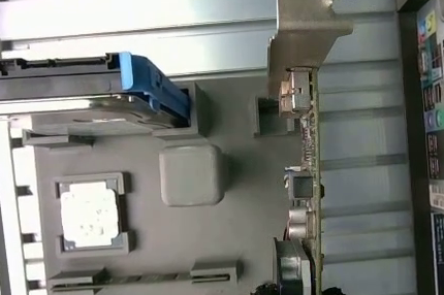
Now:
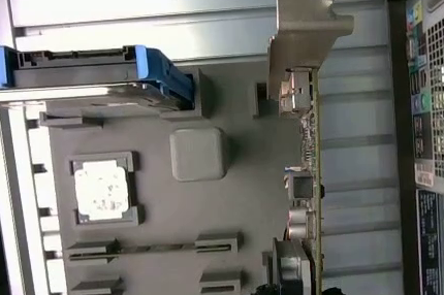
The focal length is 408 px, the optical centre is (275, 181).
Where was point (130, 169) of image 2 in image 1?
[121, 192]
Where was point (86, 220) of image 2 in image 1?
[72, 247]
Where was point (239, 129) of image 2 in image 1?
[238, 148]
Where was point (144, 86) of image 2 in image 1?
[130, 98]
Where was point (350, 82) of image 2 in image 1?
[358, 97]
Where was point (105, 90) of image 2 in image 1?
[87, 103]
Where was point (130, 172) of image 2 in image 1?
[121, 195]
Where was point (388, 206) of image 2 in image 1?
[400, 232]
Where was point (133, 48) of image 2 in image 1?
[117, 56]
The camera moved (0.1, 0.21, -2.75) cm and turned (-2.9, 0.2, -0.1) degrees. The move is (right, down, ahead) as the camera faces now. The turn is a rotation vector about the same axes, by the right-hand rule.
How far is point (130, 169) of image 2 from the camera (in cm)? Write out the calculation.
Match in image 1: (121, 192)
Lens distortion: small
With the camera's turn undone = (121, 192) rotated by (2.9, -0.2, 0.1) degrees = (119, 171)
Shift in x = 119 - 130 = -11 px
Pixels from centre = 119 - 275 = -156 px
Depth = (focal length × move right - pixels from centre × move ahead) / shift = (408 × 0.1 - (-156) × (-2.75)) / (-11) = (40.8 - 429) / (-11) = -388.2 / (-11) = 35.3 cm
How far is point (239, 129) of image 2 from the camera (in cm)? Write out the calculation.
Match in image 1: (238, 148)
Lens distortion: small
With the camera's turn undone = (238, 148) rotated by (2.9, -0.2, 0.1) degrees = (236, 127)
Shift in x = 236 - 239 = -3 px, too small to triangulate
Estimated depth ≈ 35.7 cm
